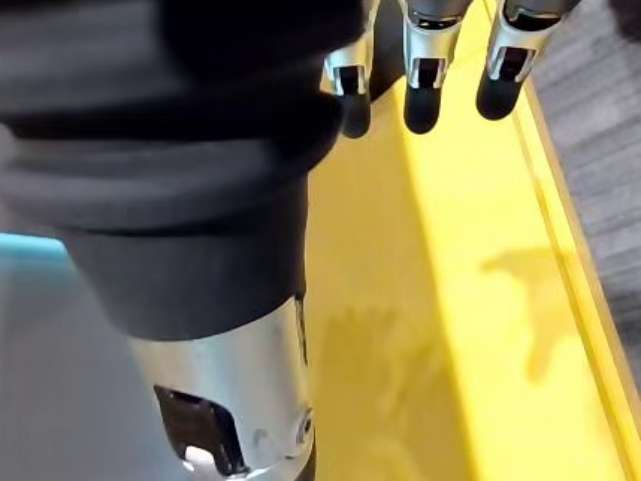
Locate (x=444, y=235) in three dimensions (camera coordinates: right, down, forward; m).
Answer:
(0.137, -0.006, 0.488)

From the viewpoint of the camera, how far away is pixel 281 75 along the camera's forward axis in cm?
5.1

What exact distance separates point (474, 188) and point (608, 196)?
0.238 meters

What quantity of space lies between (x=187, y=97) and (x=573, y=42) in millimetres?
751

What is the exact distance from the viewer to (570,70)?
0.630 metres

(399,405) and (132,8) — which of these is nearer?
(132,8)

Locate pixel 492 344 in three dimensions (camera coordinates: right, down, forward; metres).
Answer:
(0.170, 0.102, 0.438)

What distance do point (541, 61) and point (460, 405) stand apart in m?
0.523

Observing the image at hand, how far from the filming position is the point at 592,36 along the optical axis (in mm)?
614

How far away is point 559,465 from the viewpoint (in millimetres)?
386

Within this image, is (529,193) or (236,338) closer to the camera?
(236,338)

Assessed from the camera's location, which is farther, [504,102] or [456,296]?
[456,296]

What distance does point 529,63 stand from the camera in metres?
0.144

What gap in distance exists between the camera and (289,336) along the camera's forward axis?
0.071m

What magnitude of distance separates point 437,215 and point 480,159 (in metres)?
0.077

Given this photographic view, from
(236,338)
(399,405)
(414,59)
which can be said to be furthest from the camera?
(399,405)

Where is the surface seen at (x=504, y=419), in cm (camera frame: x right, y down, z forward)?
(17.4, 16.9, 42.1)

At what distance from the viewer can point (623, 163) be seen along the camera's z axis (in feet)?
1.855

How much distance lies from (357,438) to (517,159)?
0.361m

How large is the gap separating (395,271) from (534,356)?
176 millimetres

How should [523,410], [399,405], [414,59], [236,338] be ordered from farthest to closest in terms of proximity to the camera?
[399,405]
[523,410]
[414,59]
[236,338]

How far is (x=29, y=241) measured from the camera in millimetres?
814

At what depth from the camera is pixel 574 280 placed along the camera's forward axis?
1.301 feet
